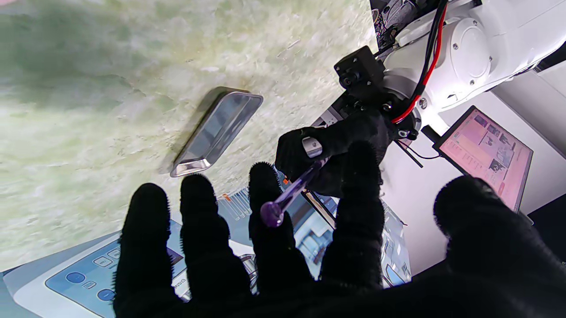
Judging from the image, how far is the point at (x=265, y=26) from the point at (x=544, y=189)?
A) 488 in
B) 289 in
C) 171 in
C

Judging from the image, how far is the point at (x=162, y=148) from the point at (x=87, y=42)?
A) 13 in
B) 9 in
B

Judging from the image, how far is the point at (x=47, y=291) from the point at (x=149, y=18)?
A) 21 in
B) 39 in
A

